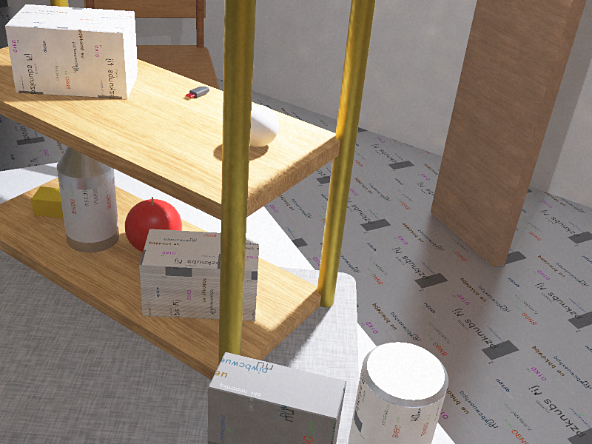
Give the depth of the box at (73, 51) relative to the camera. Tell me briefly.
Maybe 0.70 m.
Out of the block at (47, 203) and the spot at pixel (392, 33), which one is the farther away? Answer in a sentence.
The more distant is the spot at pixel (392, 33).
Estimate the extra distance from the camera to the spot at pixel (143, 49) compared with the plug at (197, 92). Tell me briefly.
Roughly 1.75 m farther from the camera.
